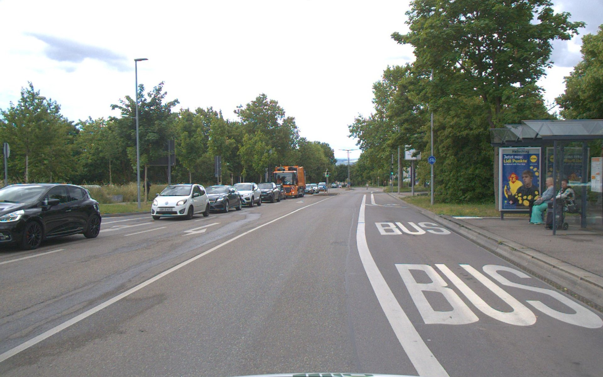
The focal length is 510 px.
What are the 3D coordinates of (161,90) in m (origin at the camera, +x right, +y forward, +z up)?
(-8.69, 30.46, 5.42)

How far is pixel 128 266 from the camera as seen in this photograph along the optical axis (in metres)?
8.82

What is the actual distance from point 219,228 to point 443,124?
49.5 feet

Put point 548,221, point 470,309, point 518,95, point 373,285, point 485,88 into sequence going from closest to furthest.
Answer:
point 470,309, point 373,285, point 548,221, point 518,95, point 485,88

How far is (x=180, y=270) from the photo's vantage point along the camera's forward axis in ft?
28.0

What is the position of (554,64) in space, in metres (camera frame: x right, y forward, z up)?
(9.75, 19.96, 4.54)

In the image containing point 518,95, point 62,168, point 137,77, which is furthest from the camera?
point 62,168

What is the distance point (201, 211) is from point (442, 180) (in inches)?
515

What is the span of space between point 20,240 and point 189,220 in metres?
9.15

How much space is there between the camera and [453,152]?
2576cm

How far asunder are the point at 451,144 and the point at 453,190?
90.1 inches

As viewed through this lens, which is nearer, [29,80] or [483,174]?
[483,174]

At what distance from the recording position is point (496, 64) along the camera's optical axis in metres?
20.1

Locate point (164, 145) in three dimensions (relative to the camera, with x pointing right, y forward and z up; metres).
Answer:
(-8.66, 30.92, 2.33)

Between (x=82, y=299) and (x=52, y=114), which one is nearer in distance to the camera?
(x=82, y=299)

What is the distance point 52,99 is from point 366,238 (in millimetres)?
25069

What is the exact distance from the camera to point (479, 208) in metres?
21.9

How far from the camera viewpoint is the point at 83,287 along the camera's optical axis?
7.13m

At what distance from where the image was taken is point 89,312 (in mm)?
5786

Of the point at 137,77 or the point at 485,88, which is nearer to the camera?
the point at 485,88

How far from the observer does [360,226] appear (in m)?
16.8

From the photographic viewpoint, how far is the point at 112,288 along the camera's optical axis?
7.04m

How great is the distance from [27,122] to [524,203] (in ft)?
89.2
